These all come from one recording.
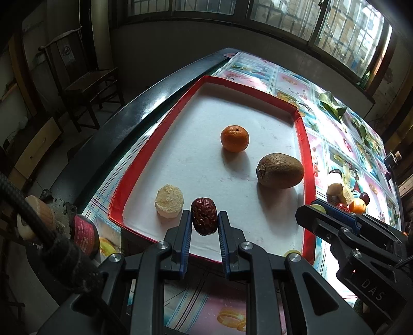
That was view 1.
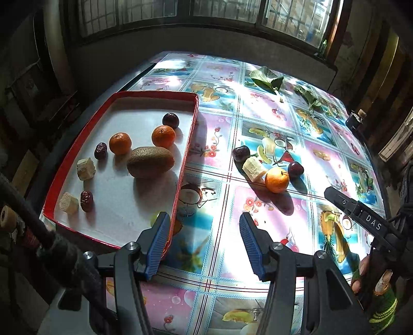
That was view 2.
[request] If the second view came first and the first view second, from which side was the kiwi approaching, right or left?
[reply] left
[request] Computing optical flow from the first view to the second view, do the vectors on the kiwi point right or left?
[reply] left
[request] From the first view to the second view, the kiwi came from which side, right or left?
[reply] right
